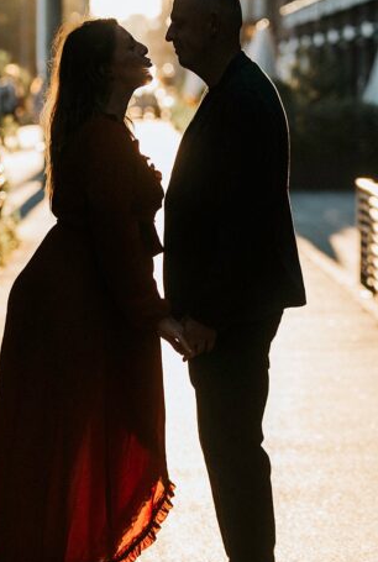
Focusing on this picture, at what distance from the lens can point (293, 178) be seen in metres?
27.2

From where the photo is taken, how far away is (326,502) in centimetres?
739

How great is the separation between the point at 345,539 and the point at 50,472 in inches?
76.5

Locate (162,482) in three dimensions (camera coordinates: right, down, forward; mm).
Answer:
(-81, 608, 5353)

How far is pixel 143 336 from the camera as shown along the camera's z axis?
5.16 meters

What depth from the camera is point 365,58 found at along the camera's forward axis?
4295 cm

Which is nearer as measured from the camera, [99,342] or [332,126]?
[99,342]

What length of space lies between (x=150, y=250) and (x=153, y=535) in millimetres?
867

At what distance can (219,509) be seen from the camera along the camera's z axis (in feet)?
17.6

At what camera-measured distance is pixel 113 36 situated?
506cm

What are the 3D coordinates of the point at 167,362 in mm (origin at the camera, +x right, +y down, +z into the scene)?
(-141, 529, 11477)

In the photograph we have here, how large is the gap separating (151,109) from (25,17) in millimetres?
15811

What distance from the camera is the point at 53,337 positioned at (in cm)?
514

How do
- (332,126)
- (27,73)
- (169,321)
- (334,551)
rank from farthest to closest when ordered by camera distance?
(27,73)
(332,126)
(334,551)
(169,321)

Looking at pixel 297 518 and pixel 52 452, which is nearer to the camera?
pixel 52 452

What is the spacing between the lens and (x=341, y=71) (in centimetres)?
3267

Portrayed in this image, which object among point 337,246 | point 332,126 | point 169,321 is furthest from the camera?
point 332,126

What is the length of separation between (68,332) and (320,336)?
715 cm

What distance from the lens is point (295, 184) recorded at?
2750 cm

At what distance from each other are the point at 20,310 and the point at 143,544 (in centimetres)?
80

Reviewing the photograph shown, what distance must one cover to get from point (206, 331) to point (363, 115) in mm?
22784

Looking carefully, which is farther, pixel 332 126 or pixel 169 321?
pixel 332 126

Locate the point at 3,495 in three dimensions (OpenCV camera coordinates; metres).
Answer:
(-0.55, 0.63, 5.19)
